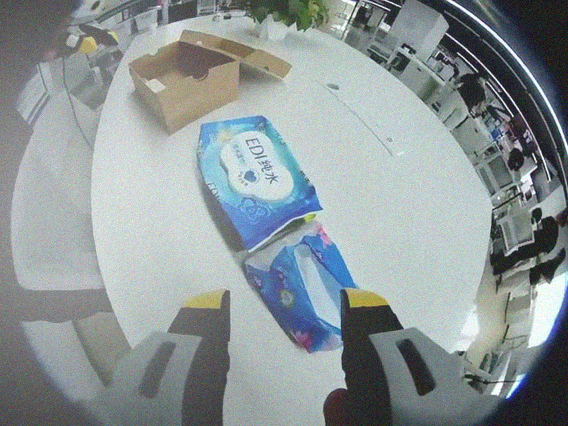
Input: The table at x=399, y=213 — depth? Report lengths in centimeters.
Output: 28.9 centimeters
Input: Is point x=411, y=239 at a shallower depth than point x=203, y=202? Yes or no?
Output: No
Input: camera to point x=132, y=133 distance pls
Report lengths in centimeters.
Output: 25.3 centimeters
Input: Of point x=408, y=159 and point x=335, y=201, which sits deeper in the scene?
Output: Point x=408, y=159
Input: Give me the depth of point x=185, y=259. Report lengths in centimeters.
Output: 20.1 centimeters
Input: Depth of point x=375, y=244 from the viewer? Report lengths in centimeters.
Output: 25.6 centimeters
